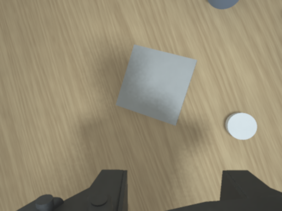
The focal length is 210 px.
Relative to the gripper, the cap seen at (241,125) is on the right.
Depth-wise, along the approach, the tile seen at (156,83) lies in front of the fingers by 10.7 in.
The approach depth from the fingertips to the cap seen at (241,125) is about 8.0 in.
